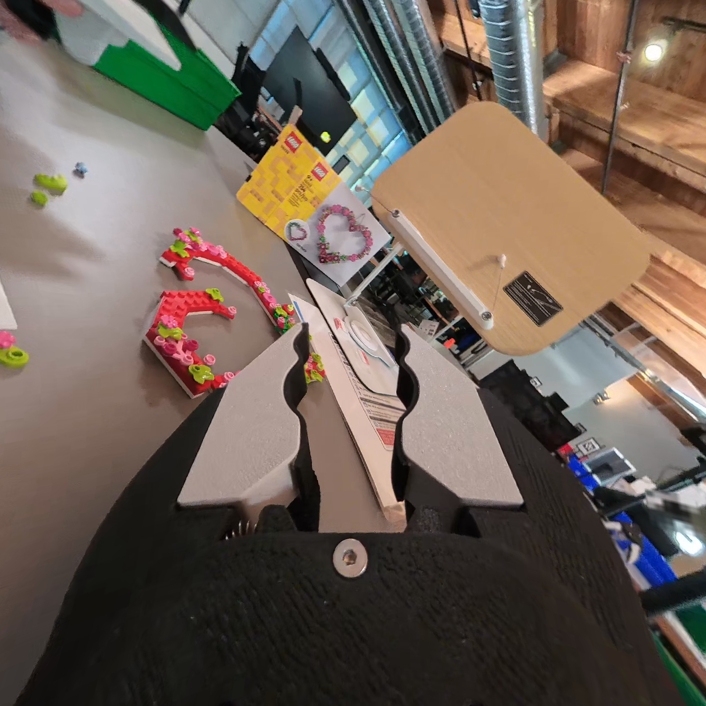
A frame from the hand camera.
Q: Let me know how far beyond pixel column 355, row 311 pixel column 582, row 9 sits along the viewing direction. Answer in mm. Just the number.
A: 2174
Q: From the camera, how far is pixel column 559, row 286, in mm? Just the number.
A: 390
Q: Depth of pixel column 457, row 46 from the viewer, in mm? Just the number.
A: 3977
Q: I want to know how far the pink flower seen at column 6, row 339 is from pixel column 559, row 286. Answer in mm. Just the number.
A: 500
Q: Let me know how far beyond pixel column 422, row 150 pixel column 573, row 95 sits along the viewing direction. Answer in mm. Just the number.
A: 2640
